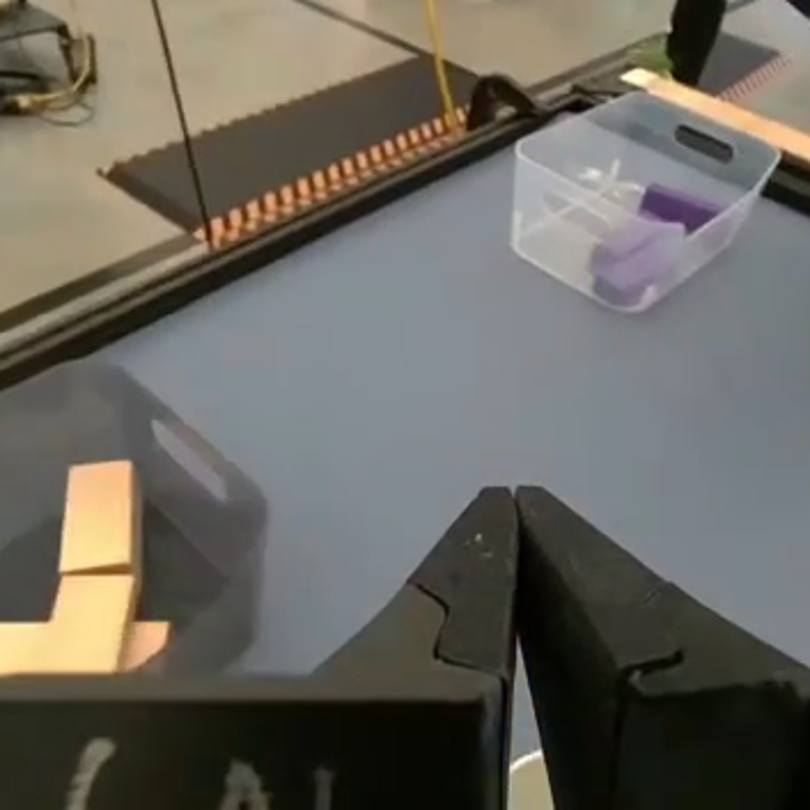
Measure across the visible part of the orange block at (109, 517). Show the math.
True size ≈ 3.3 cm
Opposite edges: (65, 517), (138, 517)
Size in pixels = 138 − 65 = 73 px
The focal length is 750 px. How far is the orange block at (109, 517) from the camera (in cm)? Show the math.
Distance = focal length × true size ÷ size in pixels = 750 × 3.3 ÷ 73 = 33.9 cm
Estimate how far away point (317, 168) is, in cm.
225.0
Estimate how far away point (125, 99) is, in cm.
248.4
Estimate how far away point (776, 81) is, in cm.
289.9
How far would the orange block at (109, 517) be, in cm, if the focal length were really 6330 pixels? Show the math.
Distance = focal length × true size ÷ size in pixels = 6330 × 3.3 ÷ 73 = 286.2 cm
